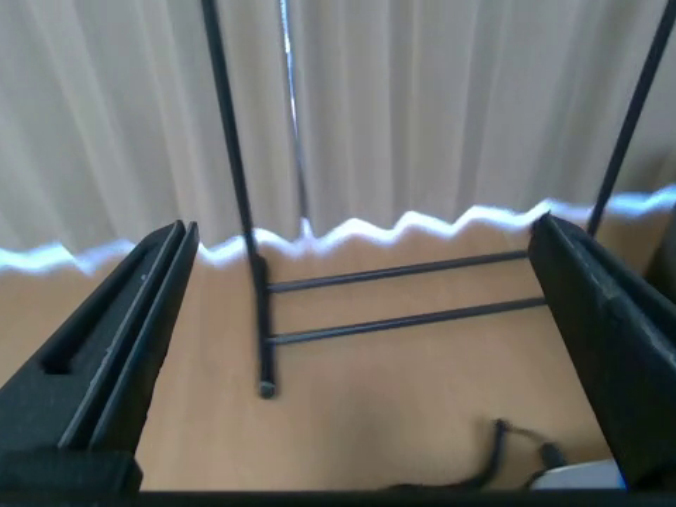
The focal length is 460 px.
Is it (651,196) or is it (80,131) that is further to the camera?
(651,196)

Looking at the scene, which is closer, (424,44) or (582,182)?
(424,44)

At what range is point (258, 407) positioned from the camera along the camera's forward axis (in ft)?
2.842

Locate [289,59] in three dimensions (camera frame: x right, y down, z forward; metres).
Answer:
(-0.102, -0.395, 0.929)

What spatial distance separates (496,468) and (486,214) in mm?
689

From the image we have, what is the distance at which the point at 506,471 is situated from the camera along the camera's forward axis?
76.6 centimetres

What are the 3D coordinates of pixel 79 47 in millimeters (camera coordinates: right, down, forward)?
(-502, -400, 866)

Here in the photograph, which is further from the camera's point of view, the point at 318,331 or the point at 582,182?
the point at 582,182

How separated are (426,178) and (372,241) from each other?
0.705 feet

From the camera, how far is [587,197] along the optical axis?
1215mm

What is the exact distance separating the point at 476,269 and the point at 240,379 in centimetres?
60.9

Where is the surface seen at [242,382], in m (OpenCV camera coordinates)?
(-0.192, 0.255, 0.906)

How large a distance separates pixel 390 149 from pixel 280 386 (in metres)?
0.583

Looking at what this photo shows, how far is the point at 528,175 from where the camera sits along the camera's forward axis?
3.836 ft

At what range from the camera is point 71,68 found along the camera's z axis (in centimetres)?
90.7

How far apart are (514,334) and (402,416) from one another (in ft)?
1.017

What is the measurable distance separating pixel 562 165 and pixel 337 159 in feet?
1.858

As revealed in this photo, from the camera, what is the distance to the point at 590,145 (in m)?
1.118

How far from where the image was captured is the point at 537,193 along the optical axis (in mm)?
1210

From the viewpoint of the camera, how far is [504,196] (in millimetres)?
1216

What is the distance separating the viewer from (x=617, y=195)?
127.8 centimetres
